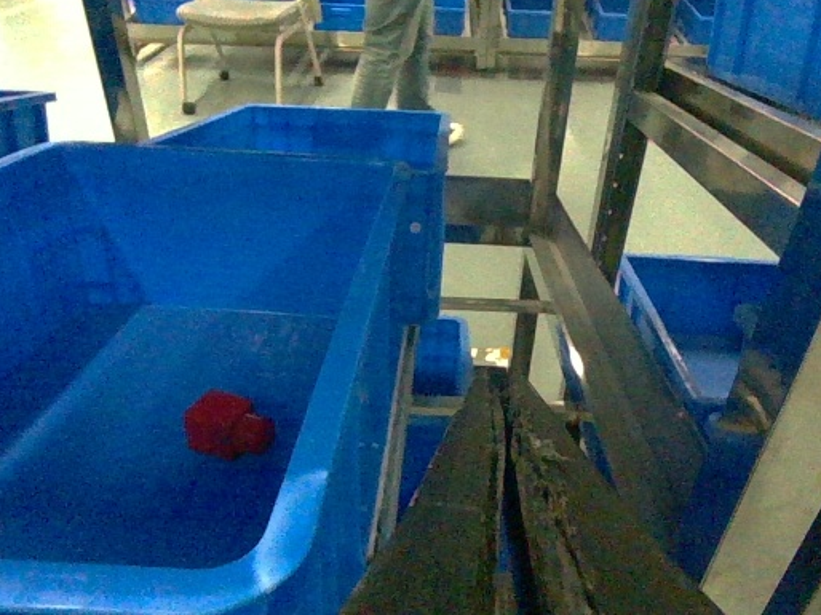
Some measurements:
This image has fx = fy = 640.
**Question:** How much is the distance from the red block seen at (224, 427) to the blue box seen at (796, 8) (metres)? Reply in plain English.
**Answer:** In the real scene, the red block seen at (224, 427) and the blue box seen at (796, 8) are separated by 0.755 metres, point to point.

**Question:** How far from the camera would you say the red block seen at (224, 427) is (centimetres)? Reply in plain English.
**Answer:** Measured from the camera, the red block seen at (224, 427) is 43.9 centimetres away.

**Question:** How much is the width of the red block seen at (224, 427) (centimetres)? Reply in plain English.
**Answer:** To grasp the red block seen at (224, 427), the gripper must open about 4.3 centimetres.

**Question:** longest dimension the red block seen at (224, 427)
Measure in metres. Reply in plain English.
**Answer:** At its longest, the red block seen at (224, 427) measures roughly 0.063 metres.

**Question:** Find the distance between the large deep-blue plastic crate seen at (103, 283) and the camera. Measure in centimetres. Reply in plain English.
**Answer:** The large deep-blue plastic crate seen at (103, 283) is at a depth of 61.7 centimetres.

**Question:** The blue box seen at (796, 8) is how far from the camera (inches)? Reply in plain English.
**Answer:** The blue box seen at (796, 8) is at a depth of 29.1 inches.

